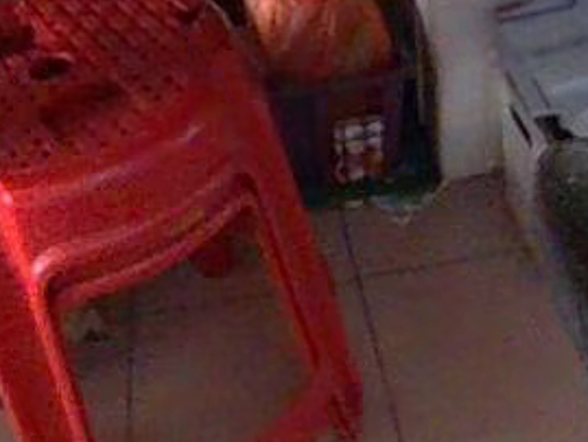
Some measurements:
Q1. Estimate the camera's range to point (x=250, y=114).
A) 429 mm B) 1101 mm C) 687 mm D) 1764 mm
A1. C

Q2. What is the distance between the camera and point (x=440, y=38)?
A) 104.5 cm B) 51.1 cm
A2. A

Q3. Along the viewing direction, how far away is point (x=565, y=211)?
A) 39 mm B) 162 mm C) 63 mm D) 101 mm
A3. D

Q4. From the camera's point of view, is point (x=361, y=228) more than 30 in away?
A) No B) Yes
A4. B

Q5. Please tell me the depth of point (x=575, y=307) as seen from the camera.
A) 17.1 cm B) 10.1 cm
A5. B

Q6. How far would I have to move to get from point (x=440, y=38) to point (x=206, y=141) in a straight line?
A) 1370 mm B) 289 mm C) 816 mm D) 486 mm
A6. D

